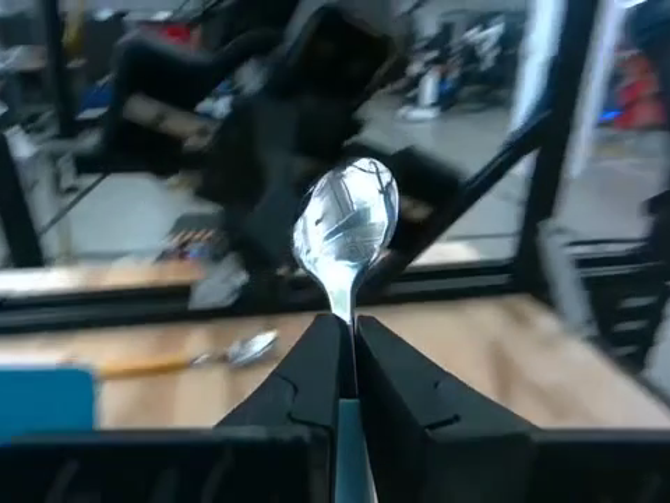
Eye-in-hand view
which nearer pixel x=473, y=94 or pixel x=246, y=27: pixel x=246, y=27
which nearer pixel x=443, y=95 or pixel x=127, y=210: pixel x=127, y=210
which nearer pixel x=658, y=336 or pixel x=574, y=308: pixel x=574, y=308
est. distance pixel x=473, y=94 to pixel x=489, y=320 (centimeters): 500.0
